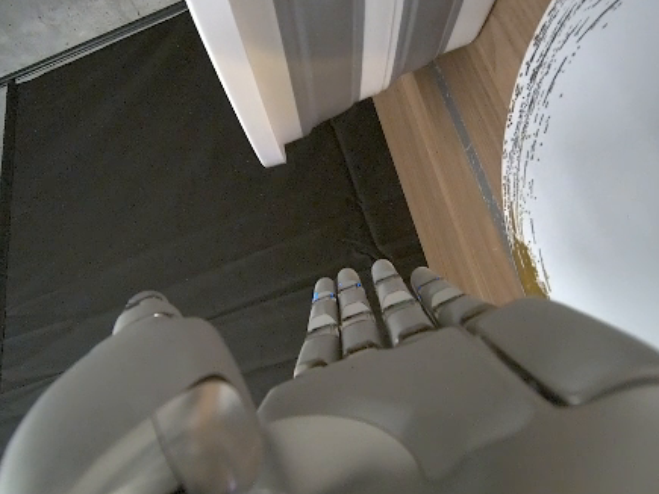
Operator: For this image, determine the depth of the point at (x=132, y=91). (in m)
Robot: 0.812 m.
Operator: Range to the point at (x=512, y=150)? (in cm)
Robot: 26.6 cm.
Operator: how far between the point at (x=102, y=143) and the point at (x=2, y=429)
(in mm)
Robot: 564 mm.
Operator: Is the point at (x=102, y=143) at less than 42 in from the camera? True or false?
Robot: True.
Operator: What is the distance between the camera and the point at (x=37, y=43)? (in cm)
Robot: 92.4 cm.
